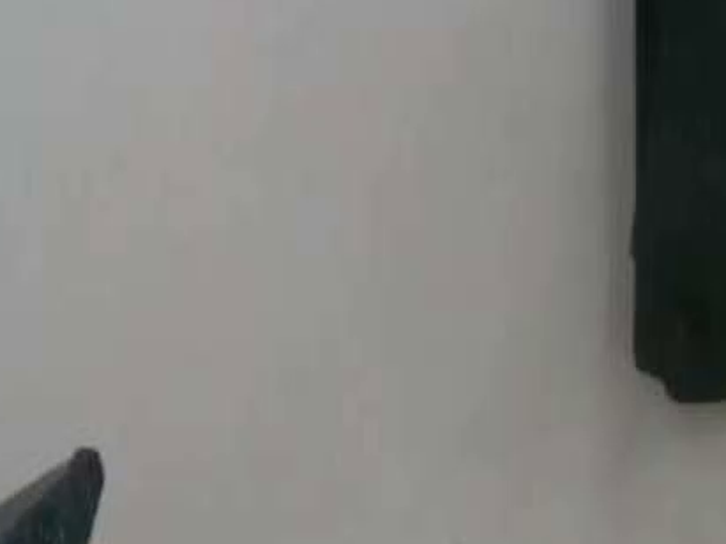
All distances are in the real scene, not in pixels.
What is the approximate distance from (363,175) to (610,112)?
110 mm

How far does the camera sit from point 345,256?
39.7 cm

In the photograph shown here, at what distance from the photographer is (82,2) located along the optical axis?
0.371m

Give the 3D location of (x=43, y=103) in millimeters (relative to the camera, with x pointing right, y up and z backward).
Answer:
(-137, 54, -381)

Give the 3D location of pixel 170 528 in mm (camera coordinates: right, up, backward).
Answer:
(-100, -101, -448)

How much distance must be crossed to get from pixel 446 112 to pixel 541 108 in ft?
0.136

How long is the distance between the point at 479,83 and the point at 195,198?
130 millimetres

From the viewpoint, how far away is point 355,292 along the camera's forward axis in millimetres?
402

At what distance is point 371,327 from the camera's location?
0.406 metres

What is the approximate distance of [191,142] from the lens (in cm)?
38.5

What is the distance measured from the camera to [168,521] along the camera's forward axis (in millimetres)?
445

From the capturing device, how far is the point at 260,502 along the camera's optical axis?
43.7 centimetres

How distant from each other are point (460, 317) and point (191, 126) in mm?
137

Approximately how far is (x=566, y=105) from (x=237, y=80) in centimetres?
14.2

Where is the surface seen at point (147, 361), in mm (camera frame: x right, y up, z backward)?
(-101, -32, -410)

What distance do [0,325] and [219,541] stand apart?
0.135 meters

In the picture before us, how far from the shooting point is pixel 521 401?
422 mm

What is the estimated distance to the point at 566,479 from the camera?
0.442 metres
